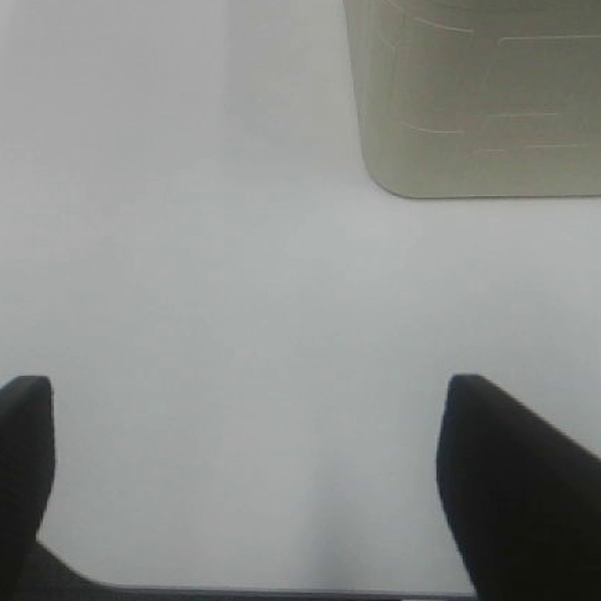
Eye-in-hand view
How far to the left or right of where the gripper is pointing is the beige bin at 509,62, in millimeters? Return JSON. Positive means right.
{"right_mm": 122}
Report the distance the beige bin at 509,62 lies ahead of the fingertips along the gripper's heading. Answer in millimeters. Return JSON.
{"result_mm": 217}
